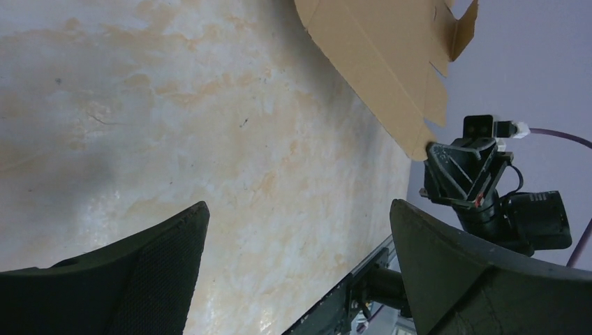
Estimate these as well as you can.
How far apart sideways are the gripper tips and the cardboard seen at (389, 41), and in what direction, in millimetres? right by 87
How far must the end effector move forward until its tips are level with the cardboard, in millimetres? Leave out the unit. 205
